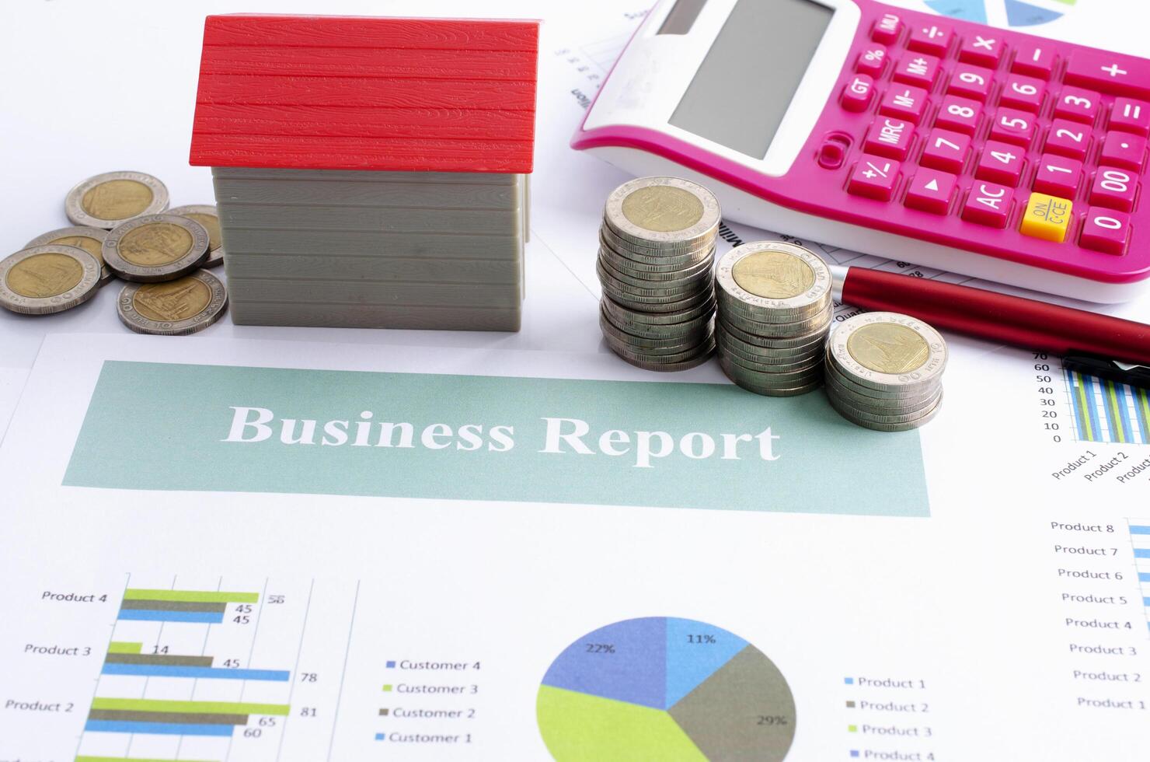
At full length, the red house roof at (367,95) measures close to 0.07 m.
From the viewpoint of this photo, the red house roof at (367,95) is 0.40 m away.
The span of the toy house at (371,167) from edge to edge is 0.07 m.
